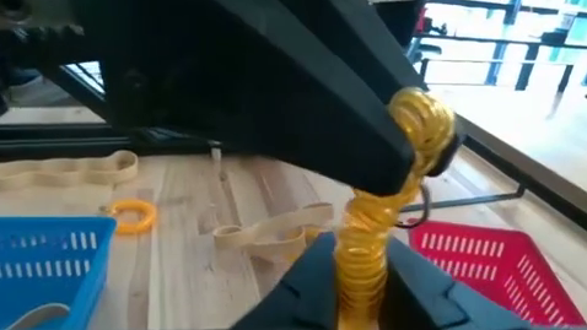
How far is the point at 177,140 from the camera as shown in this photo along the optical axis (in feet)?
1.807

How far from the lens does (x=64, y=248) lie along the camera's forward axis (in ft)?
1.073

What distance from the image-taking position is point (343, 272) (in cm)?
8.2

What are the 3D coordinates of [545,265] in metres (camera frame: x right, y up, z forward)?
(0.206, -0.082, 0.305)

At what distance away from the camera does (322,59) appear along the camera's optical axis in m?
0.076

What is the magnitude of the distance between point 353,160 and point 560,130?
0.347 meters

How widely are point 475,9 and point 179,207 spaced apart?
3.612 m

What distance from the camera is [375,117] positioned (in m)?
0.072

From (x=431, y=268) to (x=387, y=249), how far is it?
12mm

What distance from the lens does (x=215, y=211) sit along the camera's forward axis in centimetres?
44.5

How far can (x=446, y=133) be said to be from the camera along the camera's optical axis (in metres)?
0.073

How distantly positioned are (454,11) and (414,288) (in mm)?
3806

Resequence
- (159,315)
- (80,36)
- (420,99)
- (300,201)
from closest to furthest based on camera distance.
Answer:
(420,99)
(80,36)
(159,315)
(300,201)

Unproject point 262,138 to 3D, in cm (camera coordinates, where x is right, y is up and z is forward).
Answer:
(-0.6, 0.6, 8.5)

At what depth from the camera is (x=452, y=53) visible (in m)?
3.188

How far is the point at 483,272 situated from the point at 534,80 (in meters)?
3.415

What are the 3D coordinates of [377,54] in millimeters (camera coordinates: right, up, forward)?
(18, 23, 83)

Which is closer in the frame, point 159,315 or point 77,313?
point 77,313

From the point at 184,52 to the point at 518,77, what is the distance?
11.827ft

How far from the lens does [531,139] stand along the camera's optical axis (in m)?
0.311

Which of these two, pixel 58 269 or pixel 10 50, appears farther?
pixel 58 269

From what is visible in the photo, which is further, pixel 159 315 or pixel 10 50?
pixel 159 315

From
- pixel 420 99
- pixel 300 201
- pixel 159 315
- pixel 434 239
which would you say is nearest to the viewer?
pixel 420 99
